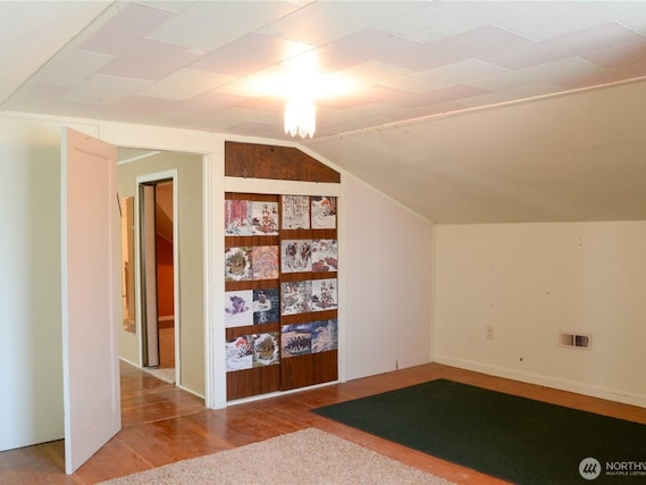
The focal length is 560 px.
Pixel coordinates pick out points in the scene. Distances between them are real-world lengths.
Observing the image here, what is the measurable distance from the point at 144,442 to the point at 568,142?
128 inches

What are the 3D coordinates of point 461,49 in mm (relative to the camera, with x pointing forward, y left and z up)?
(2341, -583, 813)

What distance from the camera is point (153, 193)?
5558mm

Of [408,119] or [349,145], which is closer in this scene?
[408,119]

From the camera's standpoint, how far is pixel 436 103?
3289 millimetres

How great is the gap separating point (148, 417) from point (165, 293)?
153 inches

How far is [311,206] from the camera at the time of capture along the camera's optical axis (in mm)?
4753

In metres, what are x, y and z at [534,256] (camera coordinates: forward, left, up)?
(4.85, -1.84, -0.12)

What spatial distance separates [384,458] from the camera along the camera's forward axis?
3.25m

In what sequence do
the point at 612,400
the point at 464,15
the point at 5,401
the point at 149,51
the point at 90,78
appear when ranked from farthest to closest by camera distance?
the point at 612,400 → the point at 5,401 → the point at 90,78 → the point at 149,51 → the point at 464,15

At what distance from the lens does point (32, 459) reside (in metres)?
3.28

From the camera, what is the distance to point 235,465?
10.4ft

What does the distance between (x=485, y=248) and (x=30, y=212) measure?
3.80 metres

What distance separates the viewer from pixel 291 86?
292cm

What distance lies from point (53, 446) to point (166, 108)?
88.0 inches

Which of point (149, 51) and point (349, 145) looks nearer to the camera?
point (149, 51)

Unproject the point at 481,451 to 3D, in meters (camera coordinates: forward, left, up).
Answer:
(3.35, -0.96, -1.26)

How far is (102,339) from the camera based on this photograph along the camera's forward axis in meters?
3.56

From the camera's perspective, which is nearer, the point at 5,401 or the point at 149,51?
the point at 149,51

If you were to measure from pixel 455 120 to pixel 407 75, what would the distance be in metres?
0.95

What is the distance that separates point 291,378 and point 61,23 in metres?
3.41

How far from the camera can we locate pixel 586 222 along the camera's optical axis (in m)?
4.47

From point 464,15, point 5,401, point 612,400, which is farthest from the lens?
point 612,400
